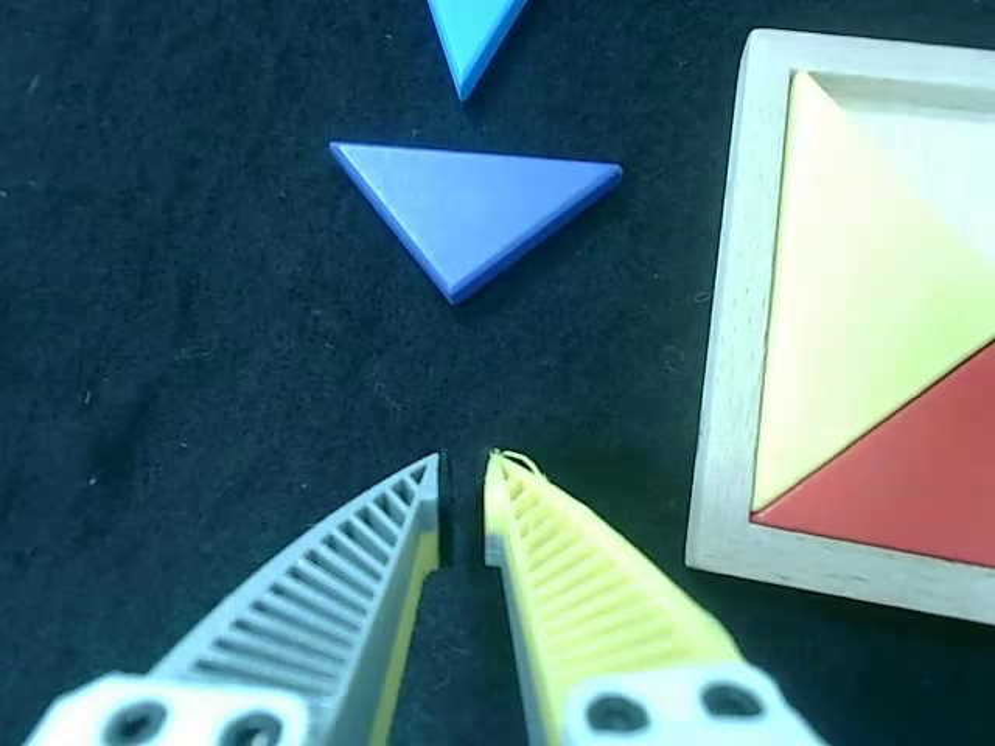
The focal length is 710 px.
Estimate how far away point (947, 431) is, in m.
0.138
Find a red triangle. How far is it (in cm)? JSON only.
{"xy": [918, 467], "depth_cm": 13.7}
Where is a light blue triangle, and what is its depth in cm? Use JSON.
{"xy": [471, 33], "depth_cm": 16.4}
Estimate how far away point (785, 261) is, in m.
0.149
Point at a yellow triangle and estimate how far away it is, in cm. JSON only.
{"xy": [869, 296], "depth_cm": 14.5}
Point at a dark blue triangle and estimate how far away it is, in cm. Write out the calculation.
Pixel: (474, 210)
Edges: (465, 297), (476, 154)
Apparent size = sqrt((476 - 465)**2 + (297 - 154)**2) = 143 px
Physical size ~ 3.2 cm
Distance from the camera = focal length * physical size / apparent size = 710 * 3.2 / 143 = 15.9 cm
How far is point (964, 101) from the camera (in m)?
0.156
